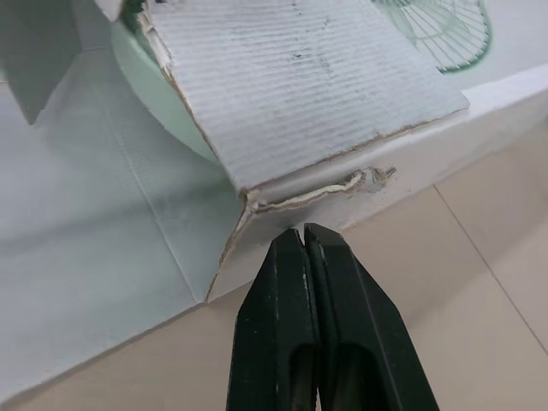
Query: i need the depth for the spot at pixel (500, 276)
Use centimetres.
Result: 18.1 centimetres.
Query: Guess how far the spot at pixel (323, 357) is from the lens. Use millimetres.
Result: 61 millimetres, roughly.
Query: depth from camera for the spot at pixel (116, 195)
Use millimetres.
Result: Roughly 142 millimetres.
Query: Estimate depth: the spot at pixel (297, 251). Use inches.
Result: The spot at pixel (297, 251) sits about 3.2 inches away.
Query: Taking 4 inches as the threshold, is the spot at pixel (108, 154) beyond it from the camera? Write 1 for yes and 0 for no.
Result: 1
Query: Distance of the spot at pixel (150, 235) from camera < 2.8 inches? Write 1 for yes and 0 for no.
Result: 0
